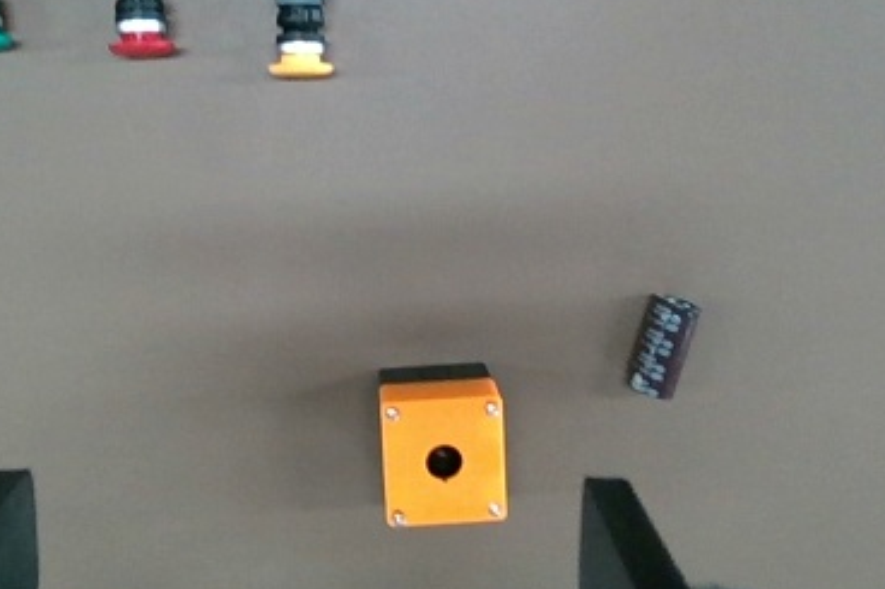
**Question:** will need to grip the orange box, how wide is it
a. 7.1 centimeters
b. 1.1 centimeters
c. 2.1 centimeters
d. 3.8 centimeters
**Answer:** a. 7.1 centimeters

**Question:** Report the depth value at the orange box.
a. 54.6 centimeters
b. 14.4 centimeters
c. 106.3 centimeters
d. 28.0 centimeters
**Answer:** a. 54.6 centimeters

